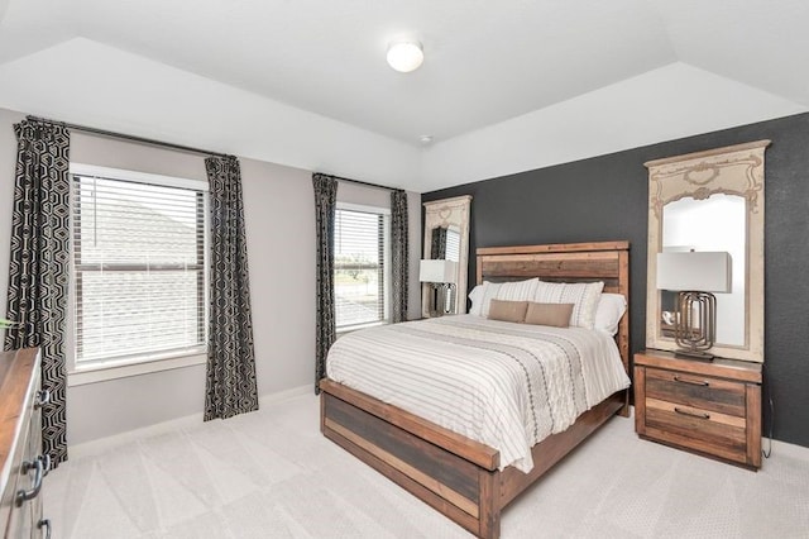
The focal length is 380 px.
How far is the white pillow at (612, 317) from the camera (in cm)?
336.1
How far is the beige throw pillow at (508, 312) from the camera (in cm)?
367.6
